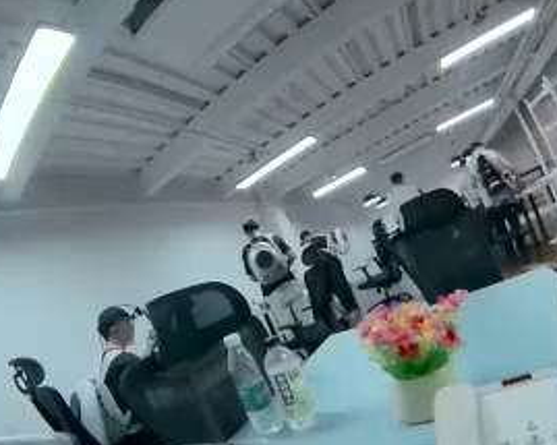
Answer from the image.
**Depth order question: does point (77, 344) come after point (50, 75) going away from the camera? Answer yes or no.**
Yes.

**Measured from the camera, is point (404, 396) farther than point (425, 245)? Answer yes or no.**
No.

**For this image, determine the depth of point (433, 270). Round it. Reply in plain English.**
Around 1.4m.

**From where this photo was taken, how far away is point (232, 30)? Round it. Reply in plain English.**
2.0m from the camera.

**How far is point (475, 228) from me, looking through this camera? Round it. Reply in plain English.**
1.4m, roughly.

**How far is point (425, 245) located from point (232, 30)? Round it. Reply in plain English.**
1.8m

